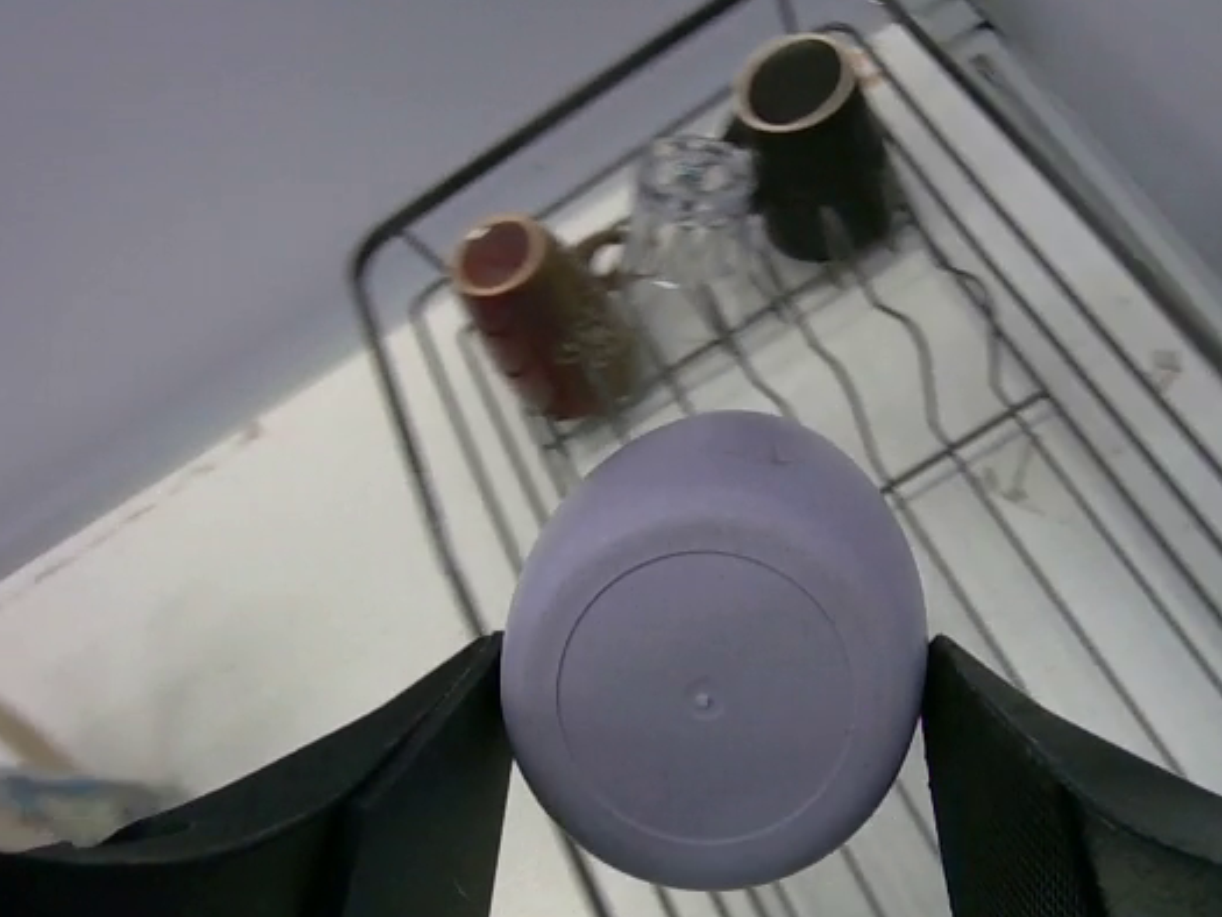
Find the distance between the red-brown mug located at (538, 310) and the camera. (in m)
0.385 m.
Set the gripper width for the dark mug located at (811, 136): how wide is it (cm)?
5.3 cm.
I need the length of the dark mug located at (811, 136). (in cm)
7.7 cm.
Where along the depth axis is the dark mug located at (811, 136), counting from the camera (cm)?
37.3 cm.
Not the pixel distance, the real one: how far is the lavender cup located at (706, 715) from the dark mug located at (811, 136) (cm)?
31.9 cm.
